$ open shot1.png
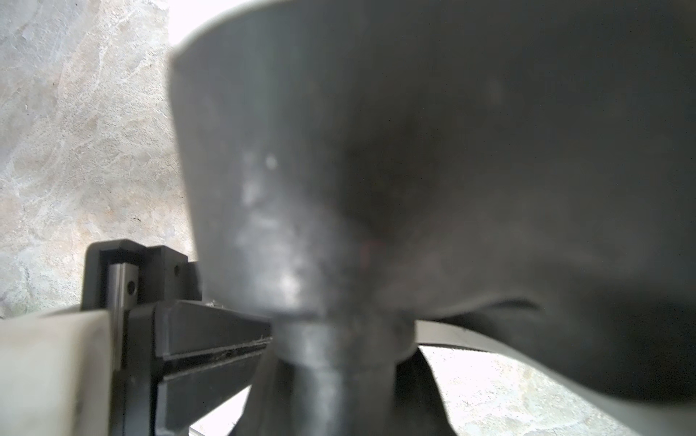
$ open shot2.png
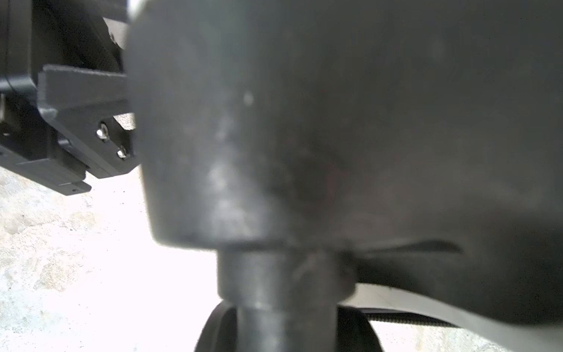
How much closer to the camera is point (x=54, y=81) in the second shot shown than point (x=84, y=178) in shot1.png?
18 centimetres.
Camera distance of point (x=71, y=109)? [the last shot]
11 centimetres.
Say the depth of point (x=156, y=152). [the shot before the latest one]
28 centimetres.
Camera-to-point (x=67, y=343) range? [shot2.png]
24 centimetres.
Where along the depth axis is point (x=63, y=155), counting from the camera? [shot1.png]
30 centimetres.
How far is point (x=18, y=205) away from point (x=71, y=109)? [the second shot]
24 centimetres.
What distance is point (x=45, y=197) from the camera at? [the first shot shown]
30 centimetres.
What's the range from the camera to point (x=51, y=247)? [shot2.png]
25 centimetres.
